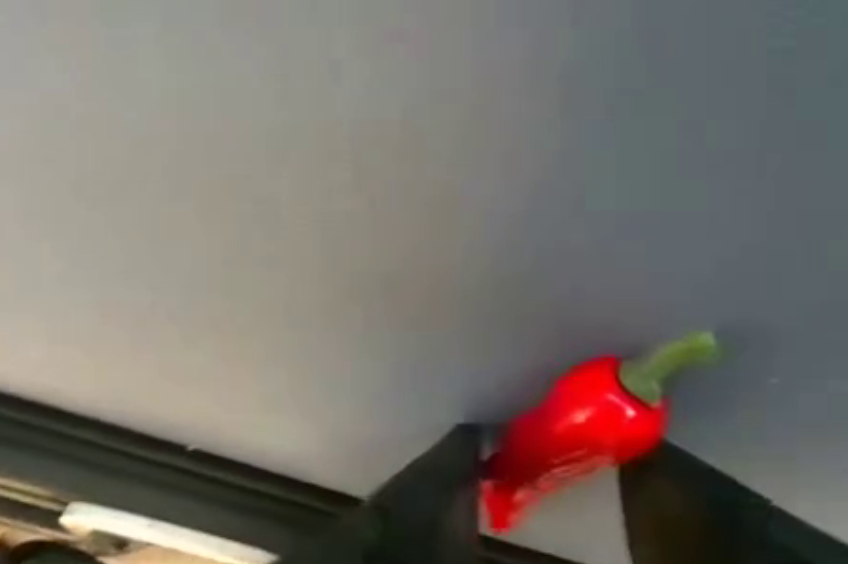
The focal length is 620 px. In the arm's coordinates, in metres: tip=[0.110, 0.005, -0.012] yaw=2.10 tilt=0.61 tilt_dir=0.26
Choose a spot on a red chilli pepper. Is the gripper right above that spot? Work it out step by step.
Red chilli pepper: at (580, 424)
Where the gripper would land: (556, 451)
Error right in the image: about 0.003 m
Error up in the image: about 0.015 m
Image right, in the arm's axes = (cos(yaw), sin(yaw)) = (cos(2.10), sin(2.10)) = (-0.505, 0.863)
Image up, in the arm's axes = (-sin(yaw), cos(yaw)) = (-0.863, -0.505)
Move = error right * image right + error up * image up = 0.003 * (-0.505, 0.863) + 0.015 * (-0.863, -0.505) = (-0.014, -0.005) m
Target = tip + move = (0.110, 0.005) + (-0.014, -0.005) = (0.096, 0.000) m
Distance to move = sqrt((-0.014)^2 + (-0.005)^2) = 0.015 m
Lined up (within 0.02 m)? 0.015 < 0.02, so yes
